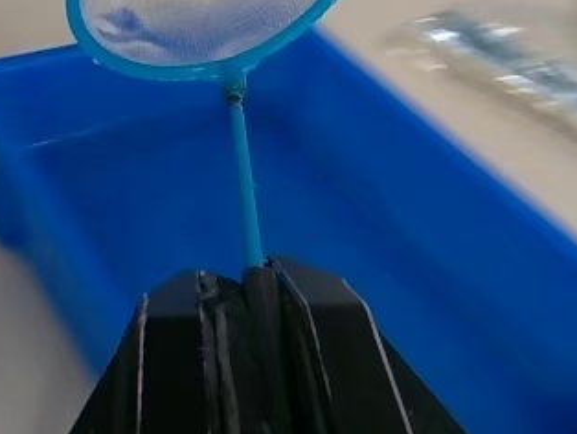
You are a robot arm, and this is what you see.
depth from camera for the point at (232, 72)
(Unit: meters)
approx. 0.176 m
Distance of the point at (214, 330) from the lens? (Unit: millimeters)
approx. 73 mm
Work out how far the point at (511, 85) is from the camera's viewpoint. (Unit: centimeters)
approx. 51.3 cm
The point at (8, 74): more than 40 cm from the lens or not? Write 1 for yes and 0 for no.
0
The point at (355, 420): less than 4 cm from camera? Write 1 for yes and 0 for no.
0
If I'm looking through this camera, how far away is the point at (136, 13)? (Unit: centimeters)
approx. 18.7 cm
